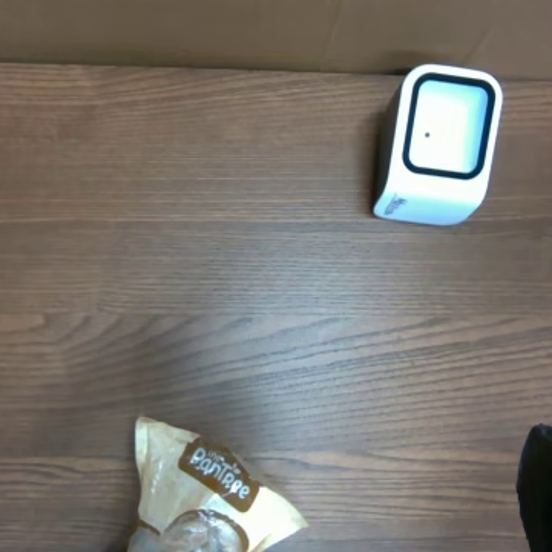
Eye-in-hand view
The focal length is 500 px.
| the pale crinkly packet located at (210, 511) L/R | Left |
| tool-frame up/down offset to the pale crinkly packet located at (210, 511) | Down: 256mm |
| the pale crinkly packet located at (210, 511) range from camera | 381mm |
